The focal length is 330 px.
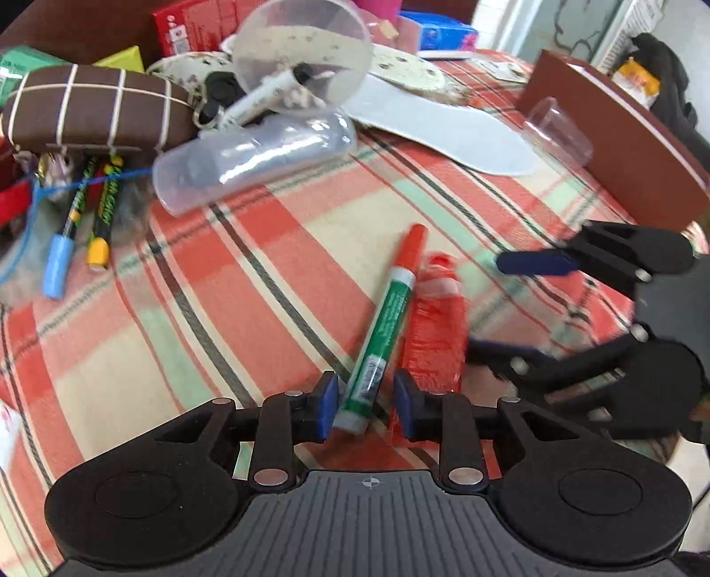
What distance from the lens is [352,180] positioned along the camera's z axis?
245mm

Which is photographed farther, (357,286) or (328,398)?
(357,286)

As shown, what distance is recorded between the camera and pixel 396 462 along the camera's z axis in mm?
154

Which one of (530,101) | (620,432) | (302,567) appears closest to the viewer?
(302,567)

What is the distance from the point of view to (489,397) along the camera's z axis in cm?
17.8

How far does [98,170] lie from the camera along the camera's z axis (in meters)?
0.169

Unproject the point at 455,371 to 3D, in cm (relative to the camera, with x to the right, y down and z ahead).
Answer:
(4.5, 3.6, 16.3)

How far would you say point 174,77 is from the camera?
0.205m

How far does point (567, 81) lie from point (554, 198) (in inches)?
7.16

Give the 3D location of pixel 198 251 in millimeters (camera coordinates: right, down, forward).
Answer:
(-108, -31, 191)

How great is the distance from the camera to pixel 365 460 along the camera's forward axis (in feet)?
0.501

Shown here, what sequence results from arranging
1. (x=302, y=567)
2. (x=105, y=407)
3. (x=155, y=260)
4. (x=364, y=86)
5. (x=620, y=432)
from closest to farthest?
(x=302, y=567), (x=620, y=432), (x=105, y=407), (x=155, y=260), (x=364, y=86)

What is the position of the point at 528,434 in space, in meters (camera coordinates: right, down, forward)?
(0.041, 0.034, 0.072)

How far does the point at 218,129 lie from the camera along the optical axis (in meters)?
0.195

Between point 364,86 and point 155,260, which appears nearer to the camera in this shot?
point 155,260

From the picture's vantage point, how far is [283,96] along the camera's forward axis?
0.596 feet

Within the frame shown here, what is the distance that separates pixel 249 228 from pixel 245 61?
11.8cm

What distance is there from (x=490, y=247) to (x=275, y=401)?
0.200 meters

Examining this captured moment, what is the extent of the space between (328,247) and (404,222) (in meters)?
0.060

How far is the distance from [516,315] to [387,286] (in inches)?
3.73

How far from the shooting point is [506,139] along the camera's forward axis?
0.295m

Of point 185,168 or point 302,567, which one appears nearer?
point 302,567

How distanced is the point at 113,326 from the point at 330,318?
136 mm
